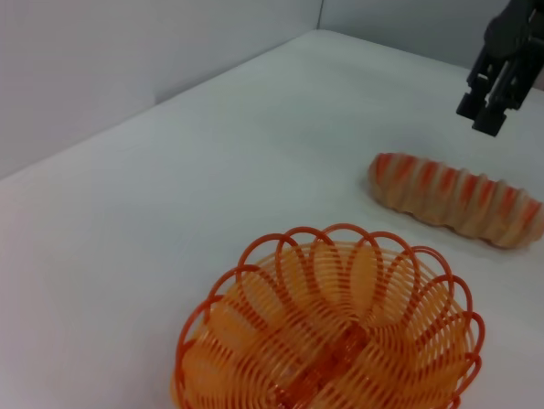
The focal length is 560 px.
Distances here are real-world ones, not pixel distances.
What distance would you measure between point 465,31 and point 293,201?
0.499 metres

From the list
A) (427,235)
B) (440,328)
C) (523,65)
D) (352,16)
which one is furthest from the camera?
(352,16)

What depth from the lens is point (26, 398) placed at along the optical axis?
278 millimetres

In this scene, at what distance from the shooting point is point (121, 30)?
1.557 feet

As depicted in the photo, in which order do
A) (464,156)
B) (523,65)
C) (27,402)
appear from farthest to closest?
(464,156) → (523,65) → (27,402)

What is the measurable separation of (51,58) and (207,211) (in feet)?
0.542

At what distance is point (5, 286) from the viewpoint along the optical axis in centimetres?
33.6

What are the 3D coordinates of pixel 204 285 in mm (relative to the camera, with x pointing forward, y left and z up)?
(358, 44, -53)

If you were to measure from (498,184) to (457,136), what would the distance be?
169mm

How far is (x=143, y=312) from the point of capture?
33.3 centimetres

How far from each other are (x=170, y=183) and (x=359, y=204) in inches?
6.14

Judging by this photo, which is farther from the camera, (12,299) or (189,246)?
(189,246)

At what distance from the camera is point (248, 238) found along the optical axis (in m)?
0.404

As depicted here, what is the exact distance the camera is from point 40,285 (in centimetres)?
34.1

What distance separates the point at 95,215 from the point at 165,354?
138mm

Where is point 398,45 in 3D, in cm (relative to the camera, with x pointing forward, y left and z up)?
(83.3, -18.7, 23.6)

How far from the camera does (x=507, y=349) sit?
13.70 inches

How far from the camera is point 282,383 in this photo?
11.54 inches

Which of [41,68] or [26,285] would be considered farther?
[41,68]

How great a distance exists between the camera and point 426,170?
44.1 cm

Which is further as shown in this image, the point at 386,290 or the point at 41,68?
the point at 41,68

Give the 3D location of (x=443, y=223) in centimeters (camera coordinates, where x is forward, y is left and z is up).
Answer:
(44.0, -13.4, -1.5)

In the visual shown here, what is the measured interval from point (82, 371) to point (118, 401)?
1.10 inches
